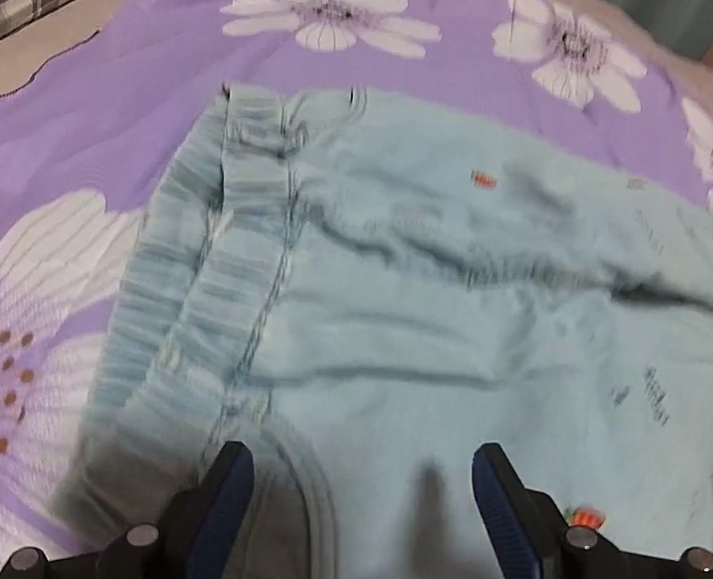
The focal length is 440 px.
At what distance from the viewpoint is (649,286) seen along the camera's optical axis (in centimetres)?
21.1

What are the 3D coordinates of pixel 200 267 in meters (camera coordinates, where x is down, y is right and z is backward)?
(-0.009, -0.060, -0.160)

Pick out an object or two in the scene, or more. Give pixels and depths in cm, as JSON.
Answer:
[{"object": "purple flowered sheet", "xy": [139, 56], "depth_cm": 28.3}, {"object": "light blue pants", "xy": [438, 316], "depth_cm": 18.2}, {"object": "elastic waistband", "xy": [196, 274], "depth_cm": 15.7}]

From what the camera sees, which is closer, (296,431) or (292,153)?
(296,431)

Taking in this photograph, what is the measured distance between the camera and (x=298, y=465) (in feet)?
0.419

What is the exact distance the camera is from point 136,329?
138mm

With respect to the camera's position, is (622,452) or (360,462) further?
(622,452)

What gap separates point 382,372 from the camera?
15.7cm

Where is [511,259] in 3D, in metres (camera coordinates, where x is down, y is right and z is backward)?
(-0.015, 0.072, -0.194)

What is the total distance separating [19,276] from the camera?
5.74 inches

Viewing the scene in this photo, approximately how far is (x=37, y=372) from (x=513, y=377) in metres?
0.188

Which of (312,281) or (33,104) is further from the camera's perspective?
(33,104)

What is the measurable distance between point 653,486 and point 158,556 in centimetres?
19.9

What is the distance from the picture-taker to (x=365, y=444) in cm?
13.8

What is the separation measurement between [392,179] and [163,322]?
0.425 ft

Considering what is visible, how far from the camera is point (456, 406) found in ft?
0.509

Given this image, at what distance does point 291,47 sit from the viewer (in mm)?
332

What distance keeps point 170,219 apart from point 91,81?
19.4cm
